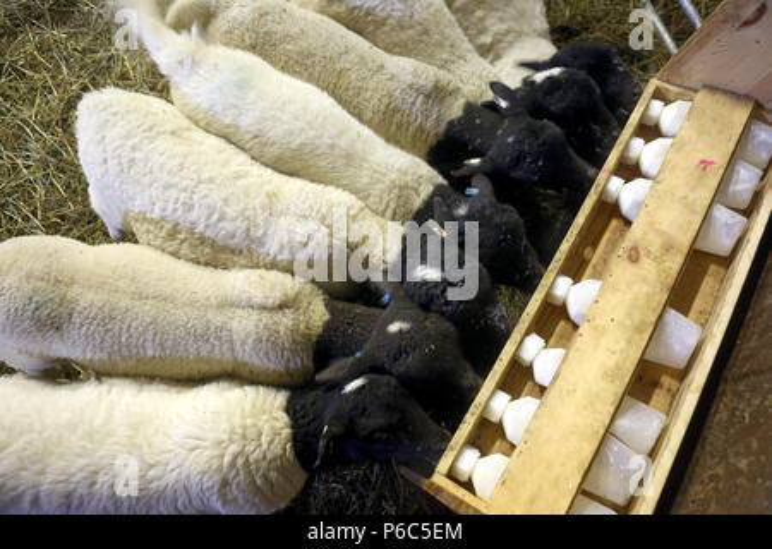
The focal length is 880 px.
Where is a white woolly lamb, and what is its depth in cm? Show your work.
Location: (210, 193)
Edge pixels: (76, 131), (385, 265)
Apparent size = √((385 - 76)² + (265 - 131)²) = 337 px
Actual size ≈ 72.4 cm
Distance = focal length · actual size / apparent size = 880 · 72.4 / 337 = 189.1 cm
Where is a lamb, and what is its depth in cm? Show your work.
Location: (313, 148)
Edge pixels: (141, 35), (539, 268)
Apparent size = √((539 - 141)² + (268 - 35)²) = 461 px
Actual size ≈ 103.9 cm
Distance = focal length · actual size / apparent size = 880 · 103.9 / 461 = 198.3 cm
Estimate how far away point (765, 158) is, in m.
1.70
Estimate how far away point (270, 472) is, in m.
1.71
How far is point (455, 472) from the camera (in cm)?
150.2
